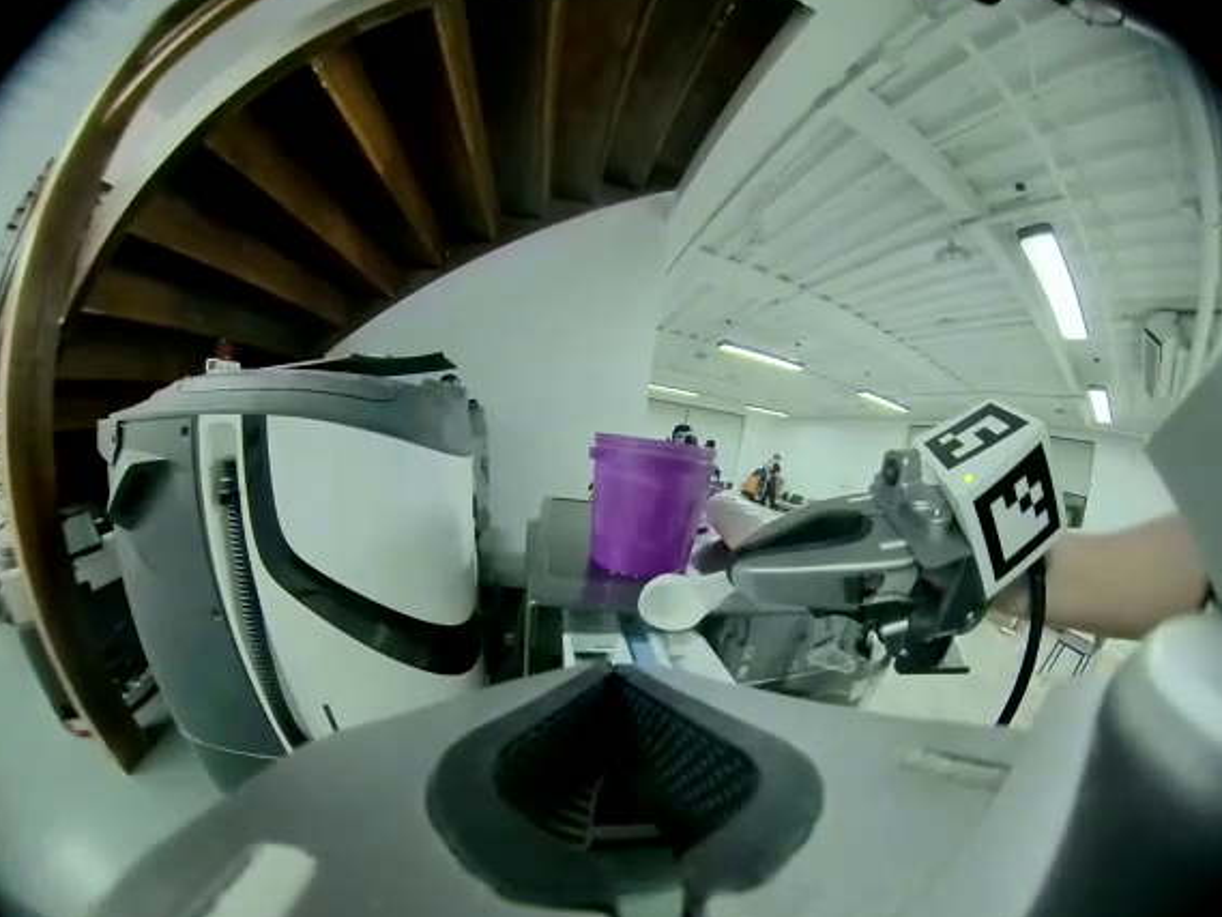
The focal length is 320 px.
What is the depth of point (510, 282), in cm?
135.7
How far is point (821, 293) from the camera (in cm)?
215.3
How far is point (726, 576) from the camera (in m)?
0.204
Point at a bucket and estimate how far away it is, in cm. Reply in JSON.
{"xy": [651, 507], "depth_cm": 36.7}
